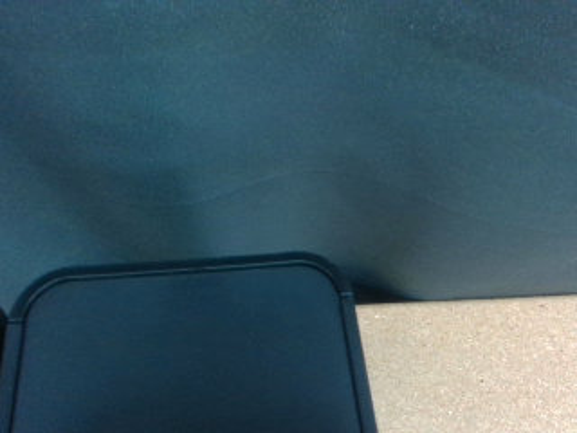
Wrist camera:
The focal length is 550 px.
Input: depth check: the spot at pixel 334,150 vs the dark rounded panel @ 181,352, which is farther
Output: the spot at pixel 334,150
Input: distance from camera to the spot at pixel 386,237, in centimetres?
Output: 43.1 centimetres
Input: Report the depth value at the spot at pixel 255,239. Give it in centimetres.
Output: 42.2 centimetres
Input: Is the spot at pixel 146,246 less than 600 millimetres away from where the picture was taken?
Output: yes
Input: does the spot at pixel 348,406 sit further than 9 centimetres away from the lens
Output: yes
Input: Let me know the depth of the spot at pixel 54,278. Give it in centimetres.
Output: 19.6 centimetres
